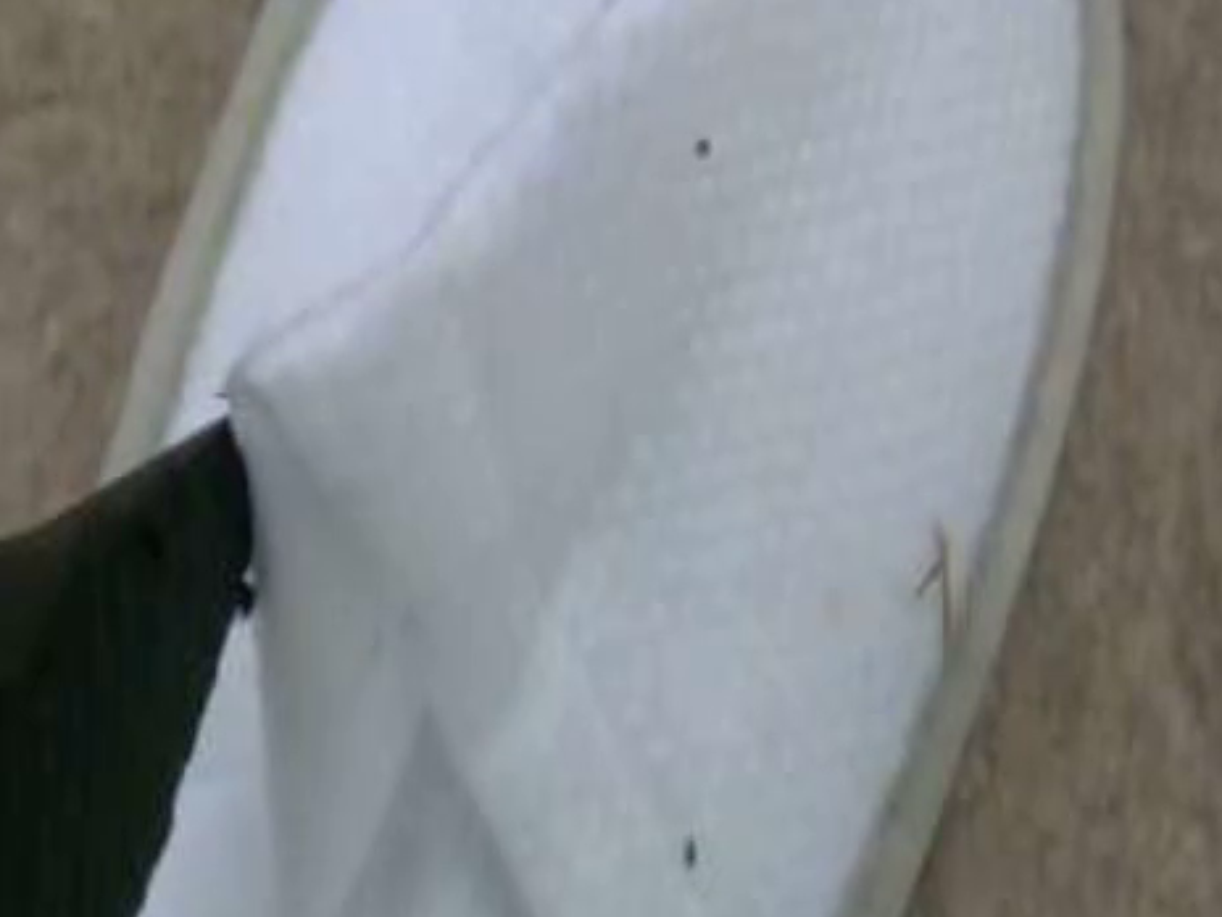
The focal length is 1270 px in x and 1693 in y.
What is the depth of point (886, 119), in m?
0.149
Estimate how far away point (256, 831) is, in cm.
13.0
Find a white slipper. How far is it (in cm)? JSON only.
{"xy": [633, 275], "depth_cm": 13.5}
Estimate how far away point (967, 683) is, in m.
0.149
